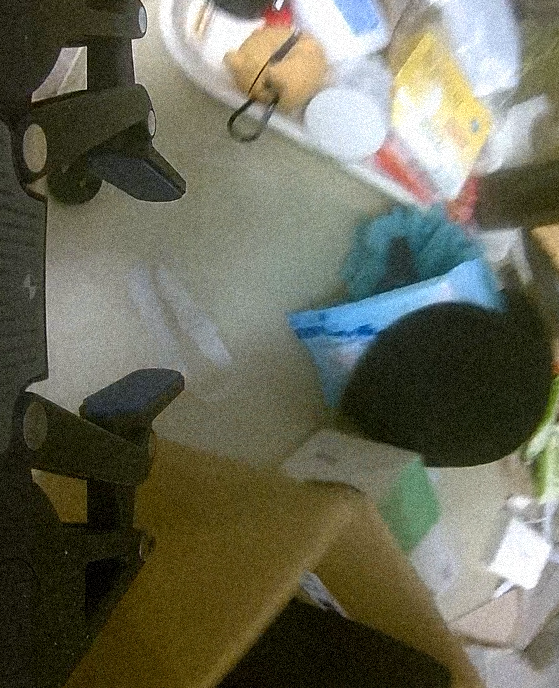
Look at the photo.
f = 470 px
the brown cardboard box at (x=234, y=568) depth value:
108 mm
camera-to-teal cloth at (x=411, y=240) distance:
285 mm
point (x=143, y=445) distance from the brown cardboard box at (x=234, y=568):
38 mm
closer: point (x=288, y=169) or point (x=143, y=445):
Point (x=143, y=445)
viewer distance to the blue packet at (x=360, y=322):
275 mm
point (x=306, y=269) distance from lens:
307 mm
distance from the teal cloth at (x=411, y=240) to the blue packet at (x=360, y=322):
64 mm
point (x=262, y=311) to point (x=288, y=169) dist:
95 mm
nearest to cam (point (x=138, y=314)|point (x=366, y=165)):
Point (x=138, y=314)
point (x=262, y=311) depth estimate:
291 mm
